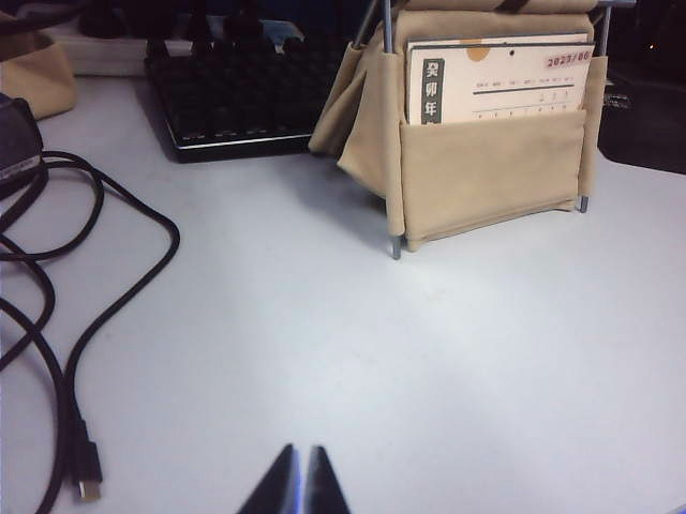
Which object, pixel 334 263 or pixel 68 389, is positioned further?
pixel 334 263

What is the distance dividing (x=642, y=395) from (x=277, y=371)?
0.654 ft

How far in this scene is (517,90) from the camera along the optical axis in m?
0.329

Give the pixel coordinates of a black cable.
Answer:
(87, 322)

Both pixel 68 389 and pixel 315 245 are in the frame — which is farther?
pixel 315 245

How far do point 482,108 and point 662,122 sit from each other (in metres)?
0.381

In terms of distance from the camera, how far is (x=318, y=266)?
1.005 feet

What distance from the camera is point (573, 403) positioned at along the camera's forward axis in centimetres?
25.7

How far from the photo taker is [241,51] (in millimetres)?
443

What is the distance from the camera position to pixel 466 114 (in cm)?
31.5

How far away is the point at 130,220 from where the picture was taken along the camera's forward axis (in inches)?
12.23

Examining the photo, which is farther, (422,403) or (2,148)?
(2,148)

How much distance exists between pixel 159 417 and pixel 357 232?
175 mm

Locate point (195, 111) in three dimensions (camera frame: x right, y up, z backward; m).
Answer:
(-0.118, 0.111, -0.369)

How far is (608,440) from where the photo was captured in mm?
243

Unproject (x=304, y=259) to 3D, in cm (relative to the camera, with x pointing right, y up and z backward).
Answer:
(-3.0, -0.1, -30.9)

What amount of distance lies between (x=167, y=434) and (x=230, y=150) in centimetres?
23.2

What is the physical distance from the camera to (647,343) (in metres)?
0.300
